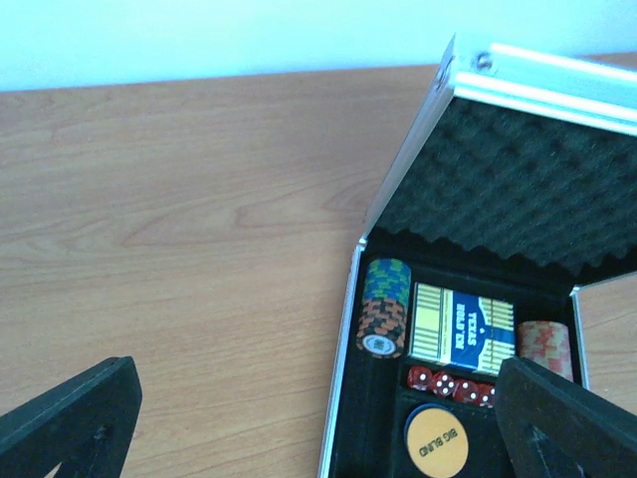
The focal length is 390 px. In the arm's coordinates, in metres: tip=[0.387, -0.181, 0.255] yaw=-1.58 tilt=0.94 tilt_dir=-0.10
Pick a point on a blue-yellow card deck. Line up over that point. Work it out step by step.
Blue-yellow card deck: at (463, 329)
Spot straight below the gripper: (279, 429)
Error right in the image ≈ 0.153 m
Error up in the image ≈ 0.077 m
Image right, in the arm's axes = (cos(yaw), sin(yaw)) = (cos(-1.58), sin(-1.58)) = (-0.009, -1.000)
Image up, in the arm's axes = (-sin(yaw), cos(yaw)) = (1.000, -0.009)
Move = error right * image right + error up * image up = 0.153 * (-0.009, -1.000) + 0.077 * (1.000, -0.009) = (0.076, -0.154) m
New position = tip + move = (0.387, -0.181) + (0.076, -0.154) = (0.463, -0.335) m
Distance to move = sqrt(0.076^2 + (-0.154)^2) = 0.172 m
Already lined up (within 0.02 m)? 0.172 >= 0.02, so no
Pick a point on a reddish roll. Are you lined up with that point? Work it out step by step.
Reddish roll: at (545, 344)
Spot straight below the gripper: (279, 429)
Error right in the image ≈ 0.213 m
Error up in the image ≈ 0.062 m
Image right, in the arm's axes = (cos(yaw), sin(yaw)) = (cos(-1.58), sin(-1.58)) = (-0.009, -1.000)
Image up, in the arm's axes = (-sin(yaw), cos(yaw)) = (1.000, -0.009)
Move = error right * image right + error up * image up = 0.213 * (-0.009, -1.000) + 0.062 * (1.000, -0.009) = (0.060, -0.214) m
New position = tip + move = (0.387, -0.181) + (0.060, -0.214) = (0.447, -0.395) m
Distance to move = sqrt(0.060^2 + (-0.214)^2) = 0.222 m
Lined up (within 0.02 m)? 0.222 >= 0.02, so no
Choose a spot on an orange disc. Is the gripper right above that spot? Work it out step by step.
Orange disc: at (438, 442)
Spot straight below the gripper: (279, 429)
Error right in the image ≈ 0.124 m
Error up in the image ≈ -0.009 m
Image right, in the arm's axes = (cos(yaw), sin(yaw)) = (cos(-1.58), sin(-1.58)) = (-0.009, -1.000)
Image up, in the arm's axes = (-sin(yaw), cos(yaw)) = (1.000, -0.009)
Move = error right * image right + error up * image up = 0.124 * (-0.009, -1.000) + (-0.009) * (1.000, -0.009) = (-0.010, -0.124) m
New position = tip + move = (0.387, -0.181) + (-0.010, -0.124) = (0.377, -0.305) m
Distance to move = sqrt((-0.010)^2 + (-0.124)^2) = 0.124 m
Lined up (within 0.02 m)? 0.124 >= 0.02, so no
